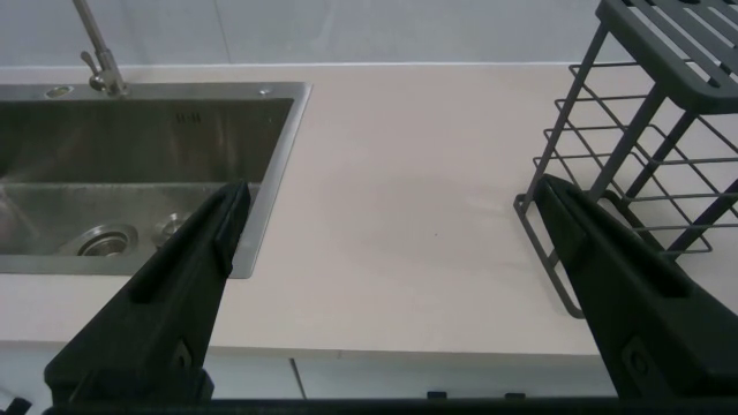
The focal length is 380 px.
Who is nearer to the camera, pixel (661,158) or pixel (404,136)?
Pixel (661,158).

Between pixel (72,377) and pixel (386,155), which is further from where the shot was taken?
pixel (386,155)

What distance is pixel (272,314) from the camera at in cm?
Somewhere near 32.9 centimetres.

